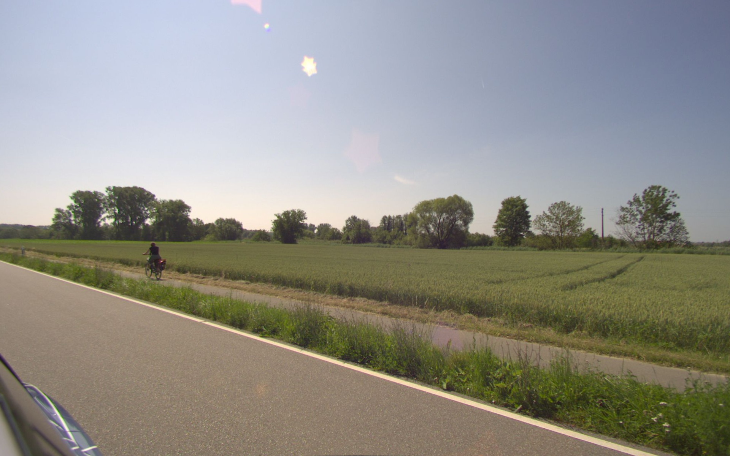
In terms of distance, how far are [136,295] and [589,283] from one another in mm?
16479

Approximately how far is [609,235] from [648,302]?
8465cm

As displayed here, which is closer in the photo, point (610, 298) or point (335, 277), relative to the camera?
point (610, 298)

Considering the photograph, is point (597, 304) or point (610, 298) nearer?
point (597, 304)

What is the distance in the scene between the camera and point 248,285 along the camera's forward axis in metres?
15.1

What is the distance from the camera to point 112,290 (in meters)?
11.3

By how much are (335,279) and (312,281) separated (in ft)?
2.80

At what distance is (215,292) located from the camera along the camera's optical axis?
13.6 m

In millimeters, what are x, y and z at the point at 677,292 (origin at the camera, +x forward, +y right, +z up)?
(11862, 9953, -2008)

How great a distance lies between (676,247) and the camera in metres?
65.9

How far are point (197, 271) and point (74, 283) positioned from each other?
5666mm

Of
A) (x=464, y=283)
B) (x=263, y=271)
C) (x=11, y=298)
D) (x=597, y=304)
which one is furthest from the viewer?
(x=263, y=271)

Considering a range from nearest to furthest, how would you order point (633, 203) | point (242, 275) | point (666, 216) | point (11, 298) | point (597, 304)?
point (597, 304), point (11, 298), point (242, 275), point (666, 216), point (633, 203)

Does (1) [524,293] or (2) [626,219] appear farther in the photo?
(2) [626,219]

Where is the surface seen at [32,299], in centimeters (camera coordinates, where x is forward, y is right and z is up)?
(956, -823, -178)

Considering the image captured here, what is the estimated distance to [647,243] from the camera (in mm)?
73705

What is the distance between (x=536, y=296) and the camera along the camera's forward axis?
962cm

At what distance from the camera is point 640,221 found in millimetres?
78557

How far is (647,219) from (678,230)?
5031mm

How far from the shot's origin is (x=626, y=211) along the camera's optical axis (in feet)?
255

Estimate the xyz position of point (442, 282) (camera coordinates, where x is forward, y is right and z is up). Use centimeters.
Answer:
(1284, 281, -183)

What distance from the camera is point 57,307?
27.5 ft

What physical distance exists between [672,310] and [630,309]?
2.92ft
